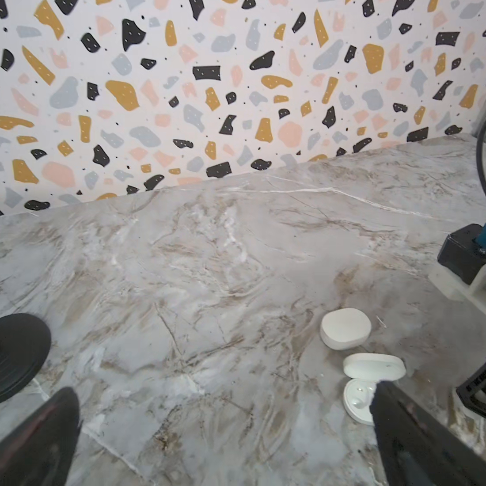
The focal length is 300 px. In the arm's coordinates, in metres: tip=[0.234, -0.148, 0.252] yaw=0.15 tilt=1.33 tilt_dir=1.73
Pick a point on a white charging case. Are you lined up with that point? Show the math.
White charging case: at (346, 324)
Spot straight below the gripper: below the image
Error right in the image: about 0.141 m
Error up in the image: about 0.167 m
Image right, in the arm's axes = (cos(yaw), sin(yaw)) = (cos(0.15), sin(0.15)) = (0.989, 0.149)
Image up, in the arm's axes = (-sin(yaw), cos(yaw)) = (-0.149, 0.989)
Move = error right * image right + error up * image up = 0.141 * (0.989, 0.149) + 0.167 * (-0.149, 0.989) = (0.115, 0.186) m
New position = tip + move = (0.234, -0.148) + (0.115, 0.186) = (0.349, 0.038) m
Distance to move = sqrt(0.115^2 + 0.186^2) = 0.219 m
Lined up (within 0.02 m)? 0.219 >= 0.02, so no
